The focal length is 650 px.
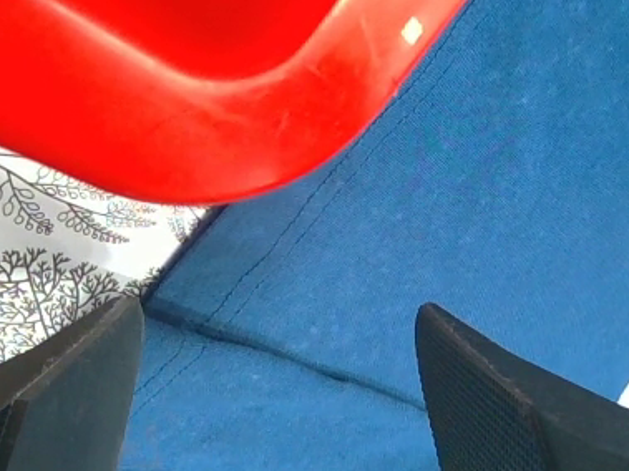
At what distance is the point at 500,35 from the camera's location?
0.557ft

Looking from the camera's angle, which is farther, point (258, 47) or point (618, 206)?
point (618, 206)

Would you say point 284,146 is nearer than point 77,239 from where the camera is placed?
Yes

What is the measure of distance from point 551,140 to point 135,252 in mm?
129

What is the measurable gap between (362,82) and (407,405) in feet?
0.682

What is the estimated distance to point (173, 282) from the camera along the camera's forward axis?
16.7 cm

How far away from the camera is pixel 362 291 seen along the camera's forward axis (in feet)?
0.666

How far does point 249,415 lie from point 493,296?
0.097m

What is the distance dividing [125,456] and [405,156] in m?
0.122

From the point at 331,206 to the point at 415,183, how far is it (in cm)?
2.7

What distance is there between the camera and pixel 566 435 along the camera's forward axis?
75 millimetres

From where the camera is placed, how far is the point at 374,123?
0.167 meters

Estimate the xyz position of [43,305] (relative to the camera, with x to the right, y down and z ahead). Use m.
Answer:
(-0.066, 0.017, 0.154)

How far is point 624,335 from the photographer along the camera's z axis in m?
0.302

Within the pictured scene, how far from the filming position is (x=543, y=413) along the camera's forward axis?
84mm

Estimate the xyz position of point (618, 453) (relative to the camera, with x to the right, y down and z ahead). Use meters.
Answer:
(0.030, 0.021, 0.065)

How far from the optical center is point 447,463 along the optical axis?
0.121 metres

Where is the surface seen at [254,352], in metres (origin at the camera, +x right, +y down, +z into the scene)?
(-0.018, 0.035, 0.195)

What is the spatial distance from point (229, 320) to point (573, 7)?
126mm

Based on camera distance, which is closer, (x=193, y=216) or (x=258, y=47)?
(x=258, y=47)

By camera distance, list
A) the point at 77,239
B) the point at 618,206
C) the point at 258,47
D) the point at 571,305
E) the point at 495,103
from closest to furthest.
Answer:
the point at 258,47
the point at 77,239
the point at 495,103
the point at 618,206
the point at 571,305

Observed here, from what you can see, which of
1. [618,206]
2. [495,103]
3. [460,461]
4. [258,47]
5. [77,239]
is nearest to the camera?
[258,47]

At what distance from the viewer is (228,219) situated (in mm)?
164
